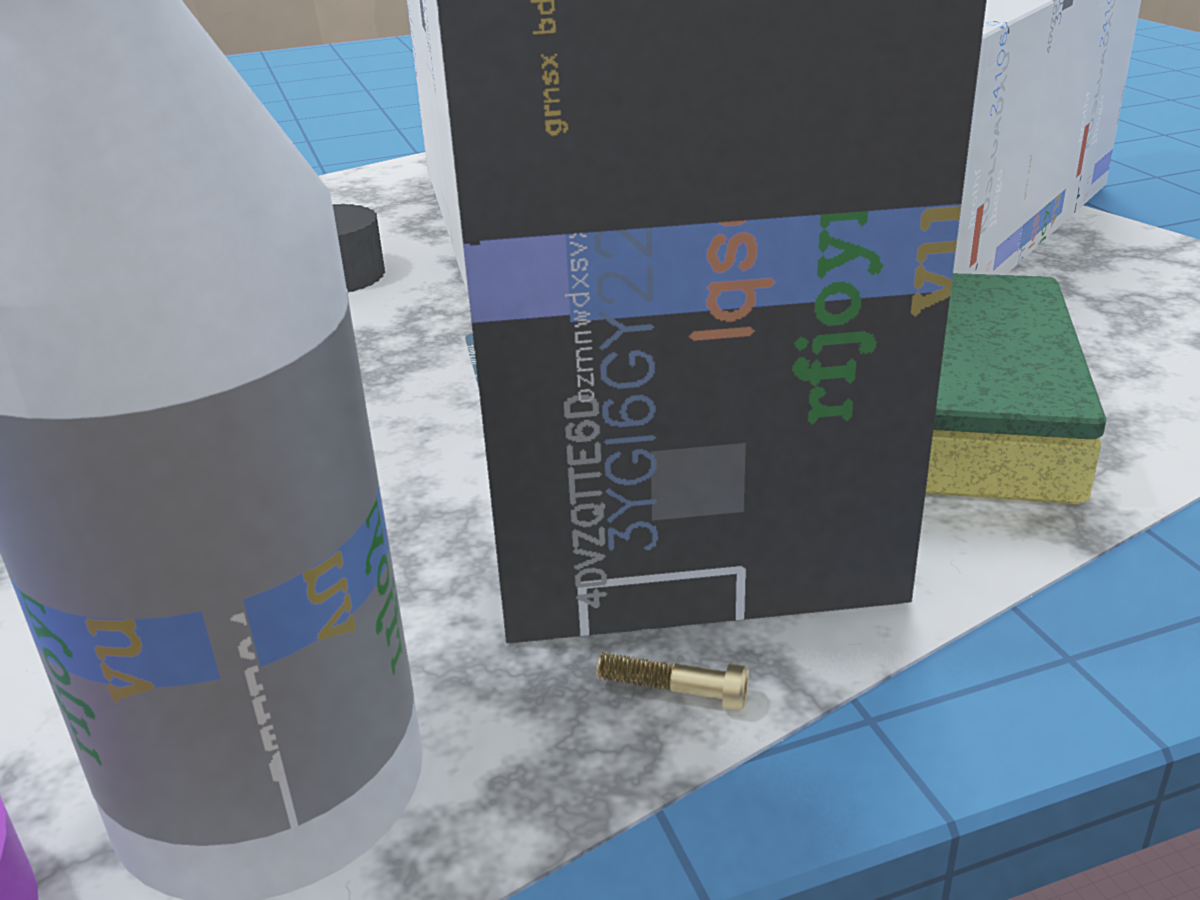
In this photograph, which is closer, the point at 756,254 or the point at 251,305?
the point at 251,305

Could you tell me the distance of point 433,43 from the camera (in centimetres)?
41.1

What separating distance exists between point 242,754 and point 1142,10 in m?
4.051

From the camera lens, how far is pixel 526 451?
0.763 feet

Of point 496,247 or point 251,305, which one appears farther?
point 496,247

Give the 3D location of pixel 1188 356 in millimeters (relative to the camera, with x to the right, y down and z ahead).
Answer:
(185, -29, 363)

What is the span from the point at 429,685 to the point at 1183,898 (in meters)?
1.142

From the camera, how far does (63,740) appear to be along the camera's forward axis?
0.238 meters

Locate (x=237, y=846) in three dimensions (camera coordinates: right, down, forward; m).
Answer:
(-0.061, 0.067, 0.195)

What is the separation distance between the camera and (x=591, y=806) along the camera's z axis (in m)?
0.217

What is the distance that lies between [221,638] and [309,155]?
46.9 centimetres

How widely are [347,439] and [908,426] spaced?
11.9 centimetres

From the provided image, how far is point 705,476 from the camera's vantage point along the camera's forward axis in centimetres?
24.0

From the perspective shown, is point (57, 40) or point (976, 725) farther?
point (976, 725)

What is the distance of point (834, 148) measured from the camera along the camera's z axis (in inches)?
8.16

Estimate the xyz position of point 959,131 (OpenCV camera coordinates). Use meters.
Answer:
(0.065, -0.057, 0.208)

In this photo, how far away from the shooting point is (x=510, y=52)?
193mm

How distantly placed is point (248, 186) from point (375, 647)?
82mm

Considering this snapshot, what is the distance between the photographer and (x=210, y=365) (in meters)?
0.154

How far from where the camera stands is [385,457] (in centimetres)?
33.0

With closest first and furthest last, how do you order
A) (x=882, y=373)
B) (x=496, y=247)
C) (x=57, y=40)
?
(x=57, y=40)
(x=496, y=247)
(x=882, y=373)

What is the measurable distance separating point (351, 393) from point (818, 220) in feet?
0.303

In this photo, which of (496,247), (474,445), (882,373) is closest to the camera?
(496,247)
